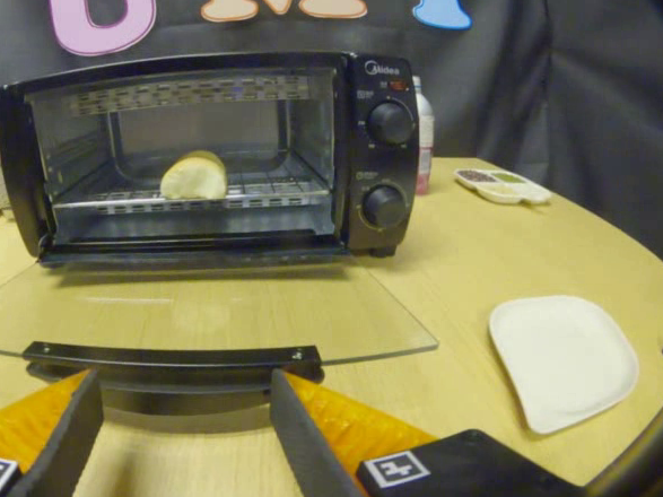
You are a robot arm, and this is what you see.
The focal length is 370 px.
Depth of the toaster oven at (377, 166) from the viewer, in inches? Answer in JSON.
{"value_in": 11.5}
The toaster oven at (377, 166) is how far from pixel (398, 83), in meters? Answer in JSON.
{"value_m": 0.079}
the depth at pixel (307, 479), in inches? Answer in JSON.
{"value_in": 3.8}
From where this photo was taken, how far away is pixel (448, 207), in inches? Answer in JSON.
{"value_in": 21.1}
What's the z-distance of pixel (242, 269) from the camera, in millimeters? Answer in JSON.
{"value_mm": 317}
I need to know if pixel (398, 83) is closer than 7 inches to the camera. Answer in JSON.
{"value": false}
